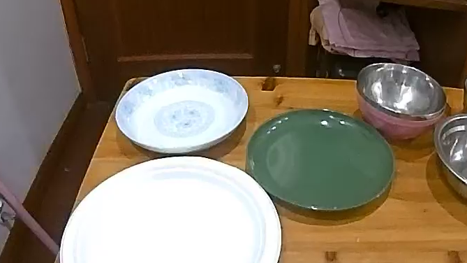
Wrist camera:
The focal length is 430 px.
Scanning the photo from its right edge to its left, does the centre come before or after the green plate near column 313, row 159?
after
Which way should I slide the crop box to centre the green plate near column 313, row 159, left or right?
right
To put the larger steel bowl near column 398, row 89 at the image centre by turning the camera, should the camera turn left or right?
right
